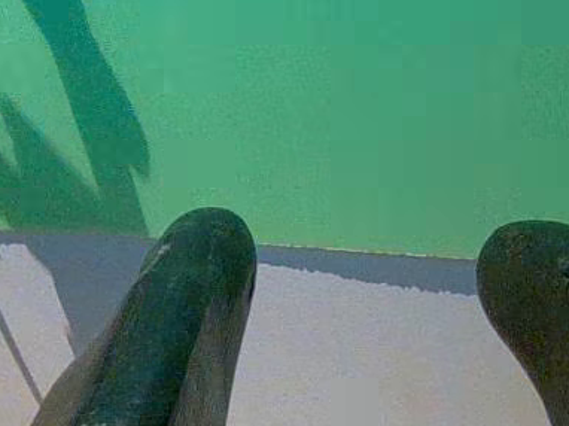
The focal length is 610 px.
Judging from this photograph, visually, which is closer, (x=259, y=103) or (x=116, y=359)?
(x=116, y=359)

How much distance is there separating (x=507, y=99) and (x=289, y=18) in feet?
0.262

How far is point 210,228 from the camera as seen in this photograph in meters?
0.085

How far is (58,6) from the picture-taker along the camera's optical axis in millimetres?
237

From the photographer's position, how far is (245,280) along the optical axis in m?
0.088

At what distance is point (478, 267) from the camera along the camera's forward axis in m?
0.099

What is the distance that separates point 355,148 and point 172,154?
0.081 meters

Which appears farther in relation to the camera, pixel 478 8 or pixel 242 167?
pixel 242 167

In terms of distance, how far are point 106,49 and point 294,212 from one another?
0.323 ft

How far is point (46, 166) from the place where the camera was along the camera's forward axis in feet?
0.952

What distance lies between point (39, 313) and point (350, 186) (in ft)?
0.770

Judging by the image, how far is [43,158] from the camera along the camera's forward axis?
28.8 centimetres

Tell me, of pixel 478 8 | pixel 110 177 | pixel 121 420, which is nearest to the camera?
pixel 121 420

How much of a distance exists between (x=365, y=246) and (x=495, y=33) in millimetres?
103

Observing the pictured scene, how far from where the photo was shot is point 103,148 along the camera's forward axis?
0.271 m

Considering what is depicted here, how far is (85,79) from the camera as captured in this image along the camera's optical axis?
0.253 meters

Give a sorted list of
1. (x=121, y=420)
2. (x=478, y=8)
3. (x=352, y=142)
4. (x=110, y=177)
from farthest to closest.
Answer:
(x=110, y=177), (x=352, y=142), (x=478, y=8), (x=121, y=420)

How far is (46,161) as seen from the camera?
28.8 cm

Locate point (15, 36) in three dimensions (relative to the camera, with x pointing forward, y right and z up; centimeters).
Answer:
(25.2, -10.9, 7.2)

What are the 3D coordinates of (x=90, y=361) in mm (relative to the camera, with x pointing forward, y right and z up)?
(65, -20, -15)

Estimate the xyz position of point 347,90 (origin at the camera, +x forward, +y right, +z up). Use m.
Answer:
(0.217, 0.023, 0.044)

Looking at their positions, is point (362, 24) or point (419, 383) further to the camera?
point (419, 383)

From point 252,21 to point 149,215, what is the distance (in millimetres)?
112
